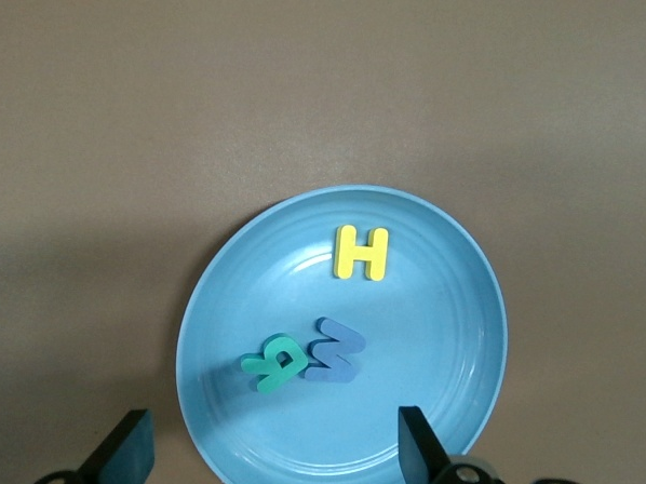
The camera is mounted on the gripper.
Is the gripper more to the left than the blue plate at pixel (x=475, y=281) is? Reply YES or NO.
YES

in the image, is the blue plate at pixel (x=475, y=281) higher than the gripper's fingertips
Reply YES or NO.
YES.

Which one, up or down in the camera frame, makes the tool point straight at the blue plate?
The gripper should go up.

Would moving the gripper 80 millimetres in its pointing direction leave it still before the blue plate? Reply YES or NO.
YES

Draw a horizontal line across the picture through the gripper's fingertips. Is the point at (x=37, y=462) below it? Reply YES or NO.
YES.

